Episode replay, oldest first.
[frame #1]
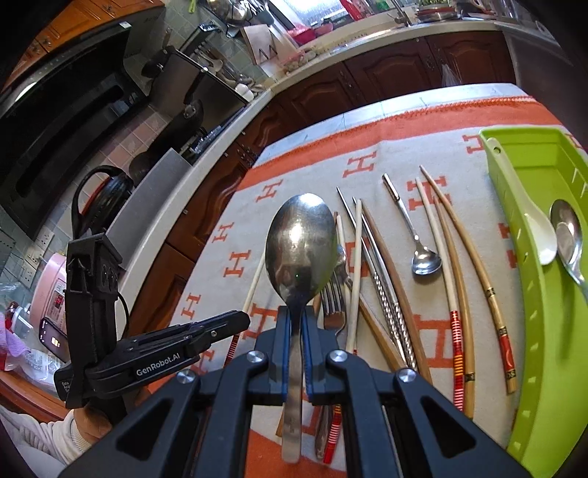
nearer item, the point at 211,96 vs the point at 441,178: point at 441,178
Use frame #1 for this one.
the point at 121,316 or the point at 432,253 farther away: point at 121,316
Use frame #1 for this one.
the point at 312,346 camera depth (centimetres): 8.6
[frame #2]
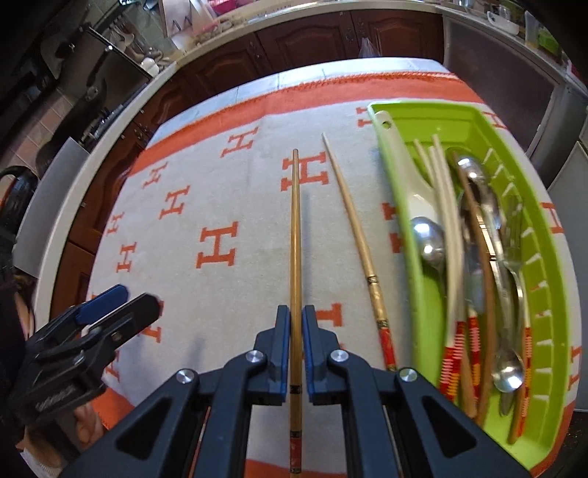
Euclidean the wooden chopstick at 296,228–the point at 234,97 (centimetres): 36.6
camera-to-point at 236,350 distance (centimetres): 15.7
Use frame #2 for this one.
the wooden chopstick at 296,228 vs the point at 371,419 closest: point at 371,419
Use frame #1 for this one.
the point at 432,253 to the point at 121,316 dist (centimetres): 52.1
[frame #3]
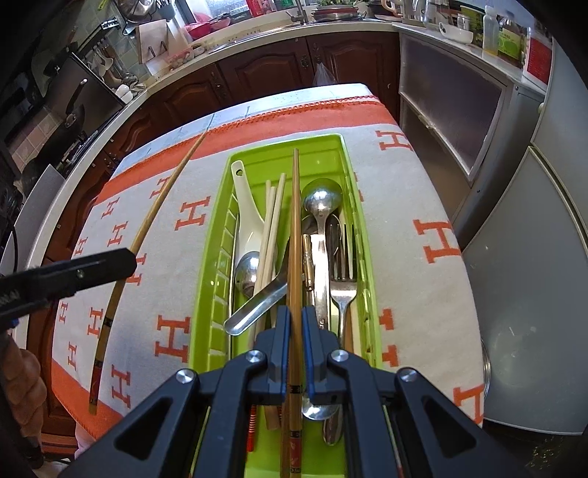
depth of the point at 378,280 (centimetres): 16.7
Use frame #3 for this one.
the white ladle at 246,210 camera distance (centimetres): 20.3
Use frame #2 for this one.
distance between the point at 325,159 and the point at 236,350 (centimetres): 18.7
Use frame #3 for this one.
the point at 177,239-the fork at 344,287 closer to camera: fork at 344,287
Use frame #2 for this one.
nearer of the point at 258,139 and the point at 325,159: point at 325,159
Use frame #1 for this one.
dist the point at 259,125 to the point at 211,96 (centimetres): 32.4
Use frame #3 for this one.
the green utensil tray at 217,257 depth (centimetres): 17.0
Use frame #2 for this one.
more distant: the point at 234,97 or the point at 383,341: point at 234,97
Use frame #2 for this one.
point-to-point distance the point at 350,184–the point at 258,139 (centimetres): 14.0
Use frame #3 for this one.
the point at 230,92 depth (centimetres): 74.2
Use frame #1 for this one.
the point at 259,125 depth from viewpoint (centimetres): 74.9
